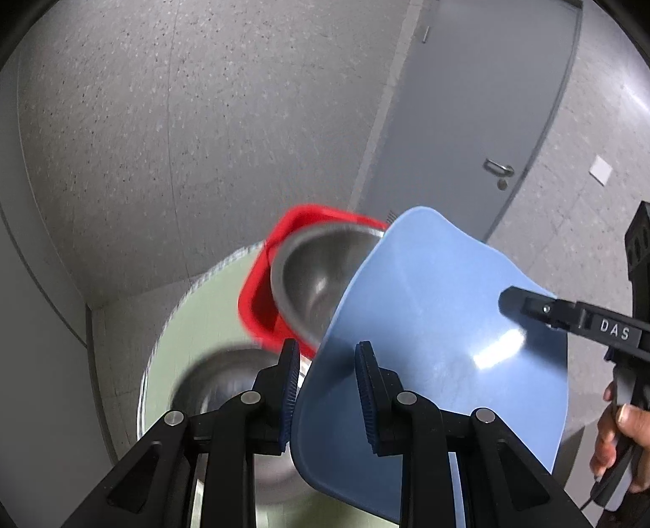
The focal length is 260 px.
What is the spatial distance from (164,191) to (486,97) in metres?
1.47

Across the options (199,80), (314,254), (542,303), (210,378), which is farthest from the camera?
(199,80)

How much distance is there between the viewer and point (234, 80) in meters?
0.84

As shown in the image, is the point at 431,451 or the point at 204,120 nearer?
the point at 431,451

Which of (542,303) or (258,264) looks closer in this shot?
(542,303)

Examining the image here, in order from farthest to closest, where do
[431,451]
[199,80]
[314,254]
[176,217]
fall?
[176,217], [199,80], [314,254], [431,451]

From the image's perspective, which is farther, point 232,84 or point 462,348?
point 232,84

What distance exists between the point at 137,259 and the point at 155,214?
0.28 metres

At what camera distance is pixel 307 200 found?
1612 millimetres

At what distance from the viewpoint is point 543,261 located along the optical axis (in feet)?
2.68

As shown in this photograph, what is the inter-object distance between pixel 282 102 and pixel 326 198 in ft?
2.49

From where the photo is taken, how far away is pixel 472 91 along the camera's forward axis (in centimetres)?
82.3

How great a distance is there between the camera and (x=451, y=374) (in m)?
0.16

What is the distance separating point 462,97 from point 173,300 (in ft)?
5.89

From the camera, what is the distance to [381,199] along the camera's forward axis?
1.56 m

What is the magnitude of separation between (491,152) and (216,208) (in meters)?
1.33

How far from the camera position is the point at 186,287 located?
136.5cm

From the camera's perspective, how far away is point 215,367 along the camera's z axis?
0.24 metres

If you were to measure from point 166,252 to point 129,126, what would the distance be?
0.70 meters

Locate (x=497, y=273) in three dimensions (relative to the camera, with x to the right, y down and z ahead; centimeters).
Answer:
(14.2, 0.7, 18.1)

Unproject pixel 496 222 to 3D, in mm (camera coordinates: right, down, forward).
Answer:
(761, -189, 970)

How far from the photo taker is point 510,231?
0.92 m

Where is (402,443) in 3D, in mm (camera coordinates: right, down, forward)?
(23, 53, 62)
